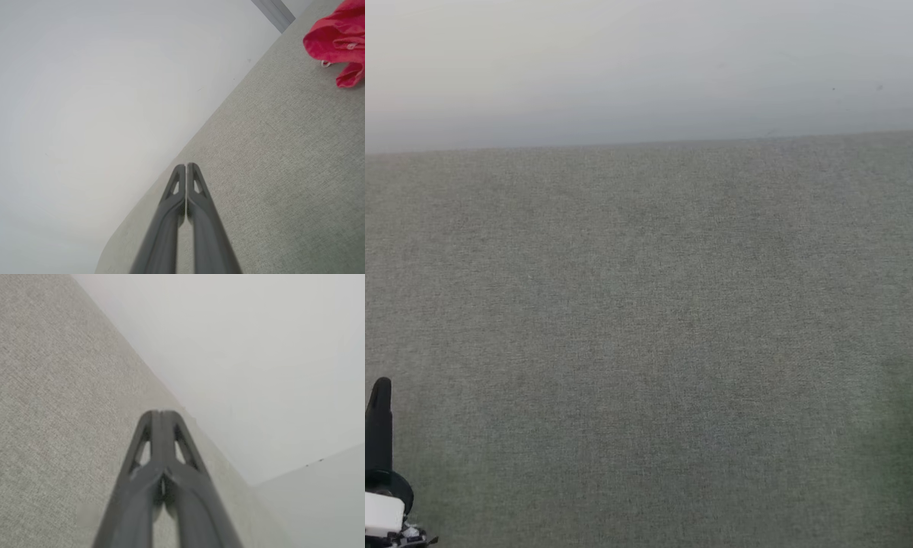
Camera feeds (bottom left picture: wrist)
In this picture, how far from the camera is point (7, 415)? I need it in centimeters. The depth is 20.7 centimeters.
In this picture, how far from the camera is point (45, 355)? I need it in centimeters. The depth is 26.2 centimeters.
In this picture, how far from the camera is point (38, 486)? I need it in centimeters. The depth is 20.6 centimeters.
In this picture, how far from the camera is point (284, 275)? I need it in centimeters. The depth is 54.4 centimeters.
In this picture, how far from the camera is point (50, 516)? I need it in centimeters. The depth is 20.5 centimeters.
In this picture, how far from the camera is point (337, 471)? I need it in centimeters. The depth is 85.9 centimeters.
